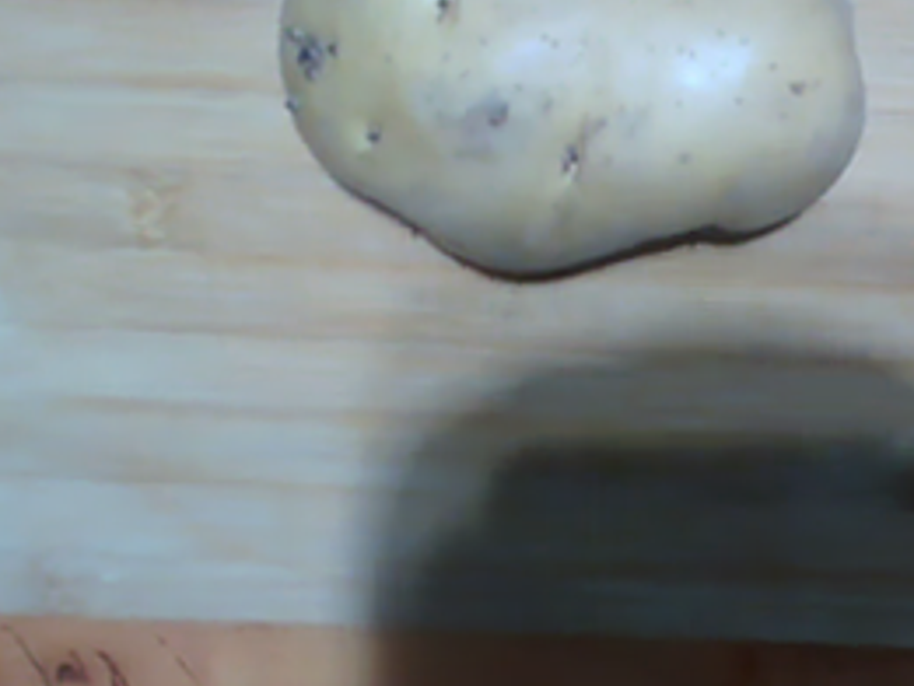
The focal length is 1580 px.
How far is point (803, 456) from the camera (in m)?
0.397
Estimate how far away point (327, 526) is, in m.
0.401
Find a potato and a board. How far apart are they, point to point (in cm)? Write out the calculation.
Potato: pixel (572, 82), depth ~ 31.3 cm
Board: pixel (877, 428), depth ~ 39.5 cm
Gap across the image ~ 9.7 cm
Depth gap = 39.5 - 31.3 = 8.2 cm
Distance = sqrt(gap across the image**2 + depth gap**2) = sqrt(9.7**2 + 8.2**2) = 12.7 cm
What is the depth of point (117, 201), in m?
0.378
